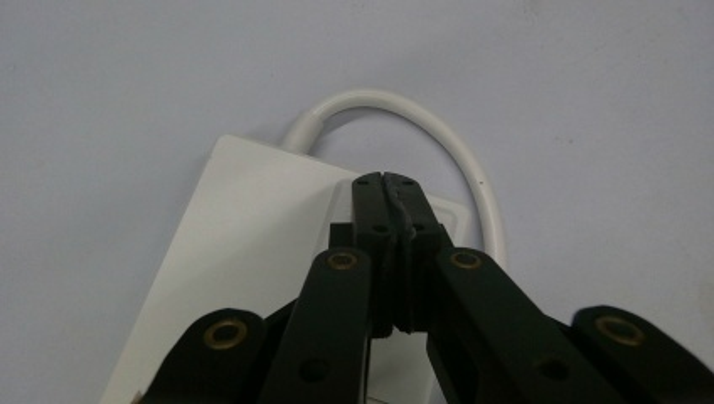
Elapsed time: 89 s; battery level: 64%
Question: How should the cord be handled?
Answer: Gently, without yanking or kinking it.

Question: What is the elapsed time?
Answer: 89 s

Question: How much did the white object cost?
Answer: The photo doesn't show its price, so I can't tell.

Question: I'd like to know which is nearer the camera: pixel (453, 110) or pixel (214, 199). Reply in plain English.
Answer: That would be pixel (214, 199).

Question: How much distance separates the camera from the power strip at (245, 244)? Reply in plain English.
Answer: It's 4.3 inches away.

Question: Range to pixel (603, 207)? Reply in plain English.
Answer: It's 5.4 inches away.

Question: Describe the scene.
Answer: A black gripper with its jaws closed reaches in from the bottom of the view. Below it, a flat white object with a thick, curved white cord lies on a plain pale surface.

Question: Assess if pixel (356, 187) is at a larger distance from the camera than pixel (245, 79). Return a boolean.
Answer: False

